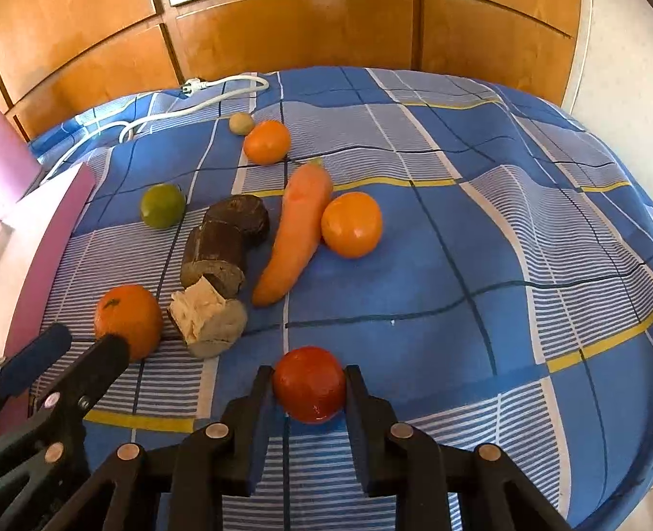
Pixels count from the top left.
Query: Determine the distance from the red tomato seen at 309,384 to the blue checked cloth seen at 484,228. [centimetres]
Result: My estimate is 14.0 centimetres.
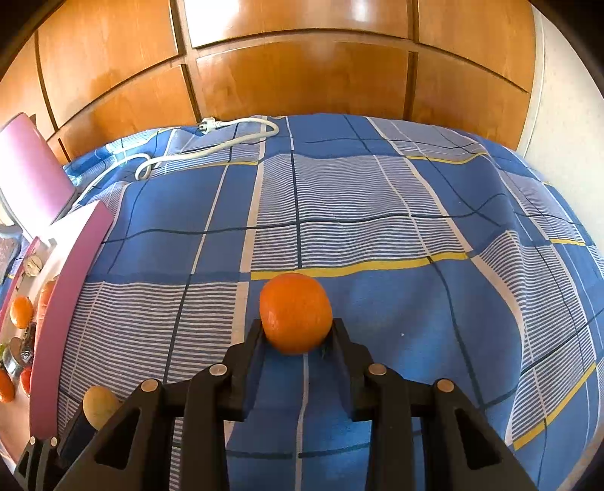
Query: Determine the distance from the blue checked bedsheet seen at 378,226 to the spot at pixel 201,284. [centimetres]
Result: My estimate is 13.7 centimetres.
